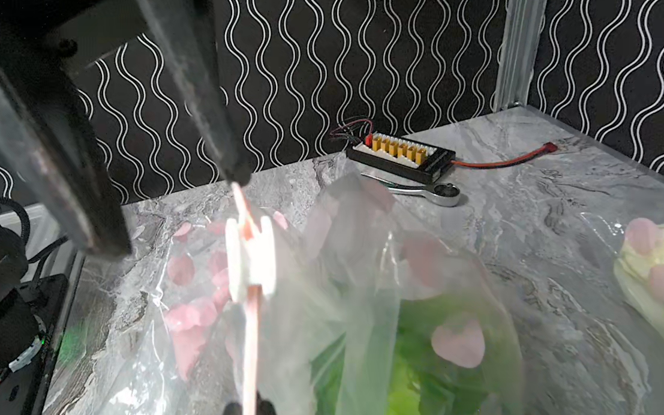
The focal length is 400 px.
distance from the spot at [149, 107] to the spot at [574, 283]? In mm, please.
571 mm
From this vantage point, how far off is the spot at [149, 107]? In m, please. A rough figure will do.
0.58 m
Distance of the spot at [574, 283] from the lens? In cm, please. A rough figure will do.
44 cm
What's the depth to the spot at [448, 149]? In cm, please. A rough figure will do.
64 cm
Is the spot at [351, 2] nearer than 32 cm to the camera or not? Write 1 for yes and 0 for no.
0
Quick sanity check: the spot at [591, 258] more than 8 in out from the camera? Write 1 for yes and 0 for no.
1
